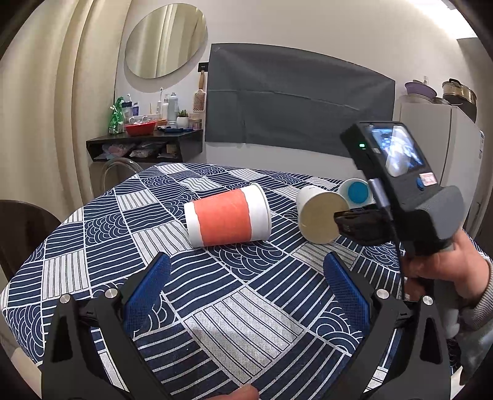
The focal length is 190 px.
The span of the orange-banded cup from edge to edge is 5.8 cm.
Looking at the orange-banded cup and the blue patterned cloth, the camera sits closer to the blue patterned cloth.
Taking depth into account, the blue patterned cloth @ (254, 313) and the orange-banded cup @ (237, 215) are 10.1 cm apart.
